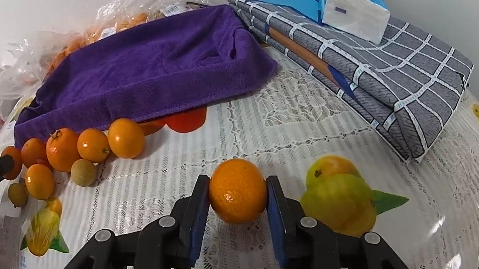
Would a line sliding down from the top of the photo reach the smaller orange @ 237,190 before the tissue pack?
[A] yes [B] no
Answer: B
With focus locked on the tissue pack, does the smaller orange @ 237,190 sit in front of the focus or behind the focus?
[A] in front of the focus [B] behind the focus
Answer: A
Which way, left or right in the camera's view, would the smaller orange @ 237,190 move if kicked on the side turned toward the tissue pack?
[A] left [B] right
Answer: A
Reading the scene right to left like a line of text, which comes first, the tissue pack or the smaller orange @ 237,190?
[A] the tissue pack [B] the smaller orange
Answer: A
A rangefinder aimed at the tissue pack accidentally measured the smaller orange @ 237,190 instead. Is the resulting reading for the tissue pack too high or too low?
[A] too low [B] too high
Answer: A
